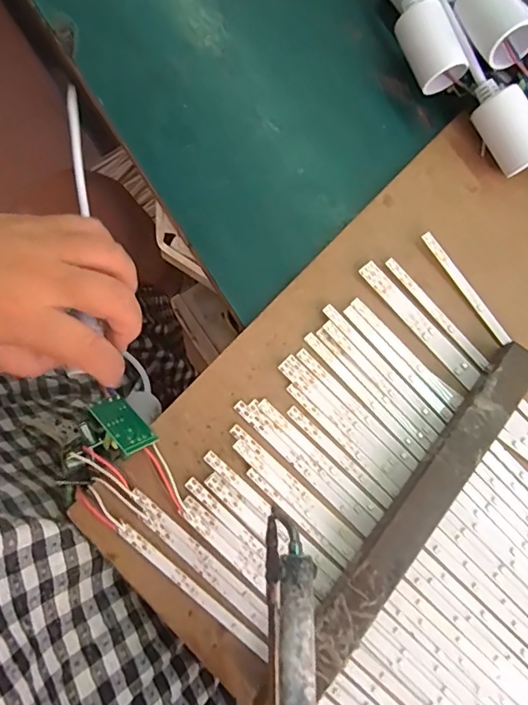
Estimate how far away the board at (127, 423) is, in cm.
25.1
